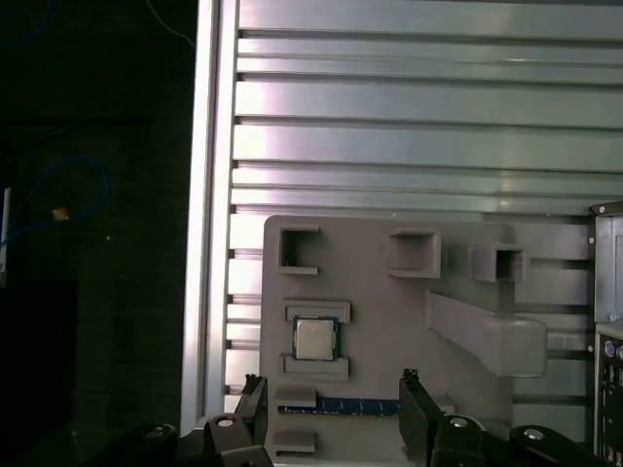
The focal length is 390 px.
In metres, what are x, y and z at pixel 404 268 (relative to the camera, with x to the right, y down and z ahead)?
(0.079, 0.026, 0.330)

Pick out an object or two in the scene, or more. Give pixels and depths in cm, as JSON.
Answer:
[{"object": "slatted metal table", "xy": [389, 96], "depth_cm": 34.2}, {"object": "grey fixture tray", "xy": [389, 322], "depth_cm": 32.9}, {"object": "raised angled block", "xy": [488, 336], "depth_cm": 19.8}, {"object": "dark blue strip", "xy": [355, 406], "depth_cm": 31.4}]

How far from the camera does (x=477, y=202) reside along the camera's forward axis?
1.110ft

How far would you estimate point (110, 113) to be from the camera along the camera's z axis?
1.199m

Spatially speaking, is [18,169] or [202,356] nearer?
[202,356]

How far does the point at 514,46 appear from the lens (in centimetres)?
34.2

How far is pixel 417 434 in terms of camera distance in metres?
0.117

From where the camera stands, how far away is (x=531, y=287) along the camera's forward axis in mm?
336

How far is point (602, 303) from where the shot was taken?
0.325 m

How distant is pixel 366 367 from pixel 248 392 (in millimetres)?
216

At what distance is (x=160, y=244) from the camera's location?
3.888ft

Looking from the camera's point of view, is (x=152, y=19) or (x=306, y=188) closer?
(x=306, y=188)

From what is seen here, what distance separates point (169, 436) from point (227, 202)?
0.260m

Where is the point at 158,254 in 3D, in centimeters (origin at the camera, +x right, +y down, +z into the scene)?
(-47.4, 5.0, 118.4)

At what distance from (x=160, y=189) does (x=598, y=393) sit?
1.160 meters

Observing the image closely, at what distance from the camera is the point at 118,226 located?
3.899 ft

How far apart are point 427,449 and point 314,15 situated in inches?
13.92

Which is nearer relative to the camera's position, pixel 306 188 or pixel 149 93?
pixel 306 188
